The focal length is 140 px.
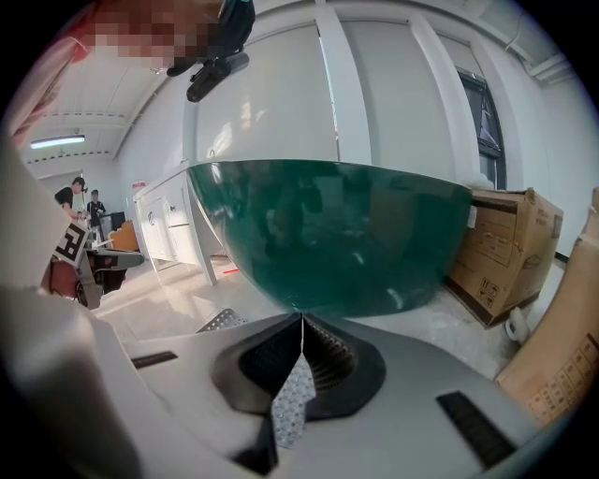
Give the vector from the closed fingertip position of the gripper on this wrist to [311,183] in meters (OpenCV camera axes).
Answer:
(0.029, -0.195, 0.217)

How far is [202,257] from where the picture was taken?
0.809 metres

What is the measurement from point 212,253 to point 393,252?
40.73 inches

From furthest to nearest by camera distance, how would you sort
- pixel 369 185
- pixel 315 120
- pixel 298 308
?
1. pixel 315 120
2. pixel 298 308
3. pixel 369 185

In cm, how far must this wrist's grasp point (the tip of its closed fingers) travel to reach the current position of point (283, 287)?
41.6

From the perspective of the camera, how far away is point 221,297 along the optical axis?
730mm

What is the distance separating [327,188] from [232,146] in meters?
1.389

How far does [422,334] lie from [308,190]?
25.18 inches

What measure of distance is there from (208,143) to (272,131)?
786 millimetres

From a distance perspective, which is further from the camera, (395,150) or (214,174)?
(395,150)

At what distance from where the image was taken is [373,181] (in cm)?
30.9

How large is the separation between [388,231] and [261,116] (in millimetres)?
1444

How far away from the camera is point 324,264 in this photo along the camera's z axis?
1.409 feet

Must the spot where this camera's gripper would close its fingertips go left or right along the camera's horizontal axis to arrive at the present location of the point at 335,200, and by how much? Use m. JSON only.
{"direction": "right", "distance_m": 0.090}

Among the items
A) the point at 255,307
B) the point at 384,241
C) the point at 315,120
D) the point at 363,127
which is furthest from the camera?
the point at 315,120

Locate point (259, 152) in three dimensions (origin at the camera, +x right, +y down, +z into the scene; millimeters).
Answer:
(-382, -830, 1134)

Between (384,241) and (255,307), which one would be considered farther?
(255,307)

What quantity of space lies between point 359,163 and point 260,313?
3.590 ft

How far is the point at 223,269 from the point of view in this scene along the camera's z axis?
1074 mm

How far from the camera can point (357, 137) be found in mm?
819

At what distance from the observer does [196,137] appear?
1205 mm

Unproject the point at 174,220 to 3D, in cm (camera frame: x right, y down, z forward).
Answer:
(-87.3, -15.9, 77.9)

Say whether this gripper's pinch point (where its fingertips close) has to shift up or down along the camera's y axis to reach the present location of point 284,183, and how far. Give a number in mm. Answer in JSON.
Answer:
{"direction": "up", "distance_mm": 199}

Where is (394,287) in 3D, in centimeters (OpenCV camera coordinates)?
(33.1, 15.8, 44.5)

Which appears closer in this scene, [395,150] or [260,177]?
[260,177]

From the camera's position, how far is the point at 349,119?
79.2cm

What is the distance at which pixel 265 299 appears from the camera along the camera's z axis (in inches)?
27.43
